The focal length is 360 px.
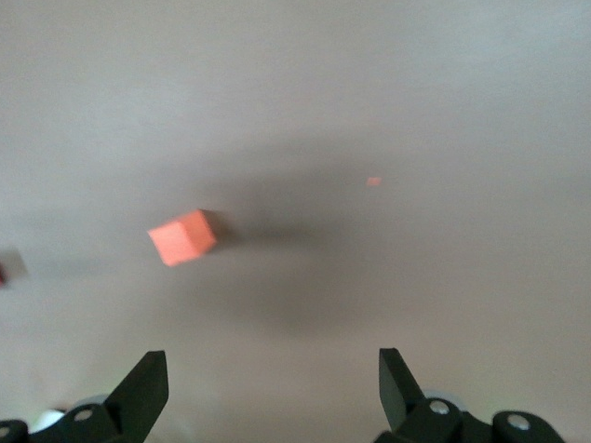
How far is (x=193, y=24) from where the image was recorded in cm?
49.3

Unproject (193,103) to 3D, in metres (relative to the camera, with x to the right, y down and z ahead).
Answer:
(-0.151, -0.174, 0.532)

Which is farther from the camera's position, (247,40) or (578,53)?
(247,40)

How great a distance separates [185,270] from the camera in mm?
639

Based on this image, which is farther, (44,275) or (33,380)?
(33,380)

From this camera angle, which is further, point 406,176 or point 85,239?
point 85,239

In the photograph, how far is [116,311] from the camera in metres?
0.72

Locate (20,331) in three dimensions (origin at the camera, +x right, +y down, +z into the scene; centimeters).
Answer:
(-63.4, 25.4, 82.3)

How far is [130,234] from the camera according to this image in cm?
64.4

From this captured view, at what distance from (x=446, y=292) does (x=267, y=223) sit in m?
0.29

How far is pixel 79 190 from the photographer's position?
0.64 m

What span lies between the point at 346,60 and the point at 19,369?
3.343 feet

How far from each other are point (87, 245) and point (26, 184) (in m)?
0.16

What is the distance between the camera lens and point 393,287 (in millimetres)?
551

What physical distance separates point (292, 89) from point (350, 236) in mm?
226

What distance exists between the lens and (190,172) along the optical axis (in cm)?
57.1

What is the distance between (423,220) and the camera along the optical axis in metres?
0.51

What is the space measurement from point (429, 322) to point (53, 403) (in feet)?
3.02

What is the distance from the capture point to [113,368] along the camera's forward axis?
0.78m

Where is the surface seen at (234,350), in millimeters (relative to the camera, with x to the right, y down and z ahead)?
(-116, 243, 676)

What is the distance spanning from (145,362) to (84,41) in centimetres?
58.4

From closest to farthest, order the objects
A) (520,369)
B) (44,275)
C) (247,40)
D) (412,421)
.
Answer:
(412,421) → (247,40) → (520,369) → (44,275)

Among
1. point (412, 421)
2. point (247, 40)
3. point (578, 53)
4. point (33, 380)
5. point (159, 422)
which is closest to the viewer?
point (412, 421)
